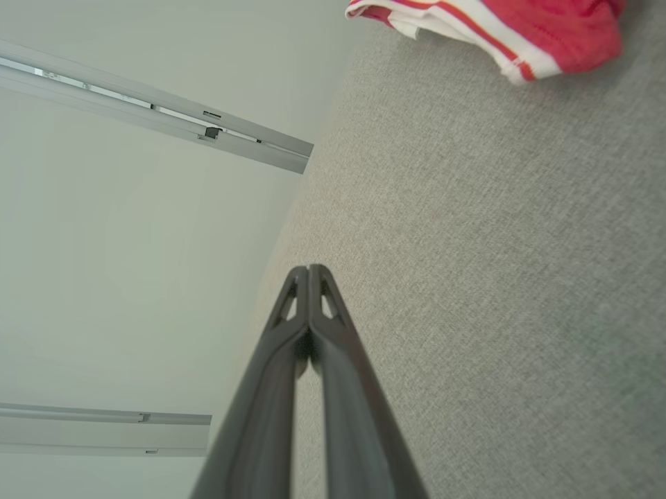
Estimate the distance from the camera to point column 625, row 252. I need it in cm.
Depth: 12.1 cm.

Estimate depth: point column 23, row 233. I need it in cm.
Depth: 62.8 cm.

Point column 172, row 358 or point column 655, row 296, farther from camera?
Point column 172, row 358 is the farther one.

Estimate the true distance between point column 19, row 229 and point column 172, row 358. I need it in cm.
Close to 50.3 cm.

How far off is point column 509, row 389 from point column 23, row 233, in cm?
Roughly 86.4 cm in a straight line.

Camera-to-point column 509, row 389 range, in cm?
About 14.6 cm.

At what distance from the camera does point column 514, row 163 appear, in cm?
Somewhere near 16.1 cm.

Between point column 625, row 252 and point column 514, row 163, what's the distance, in cm?
~5.8 cm

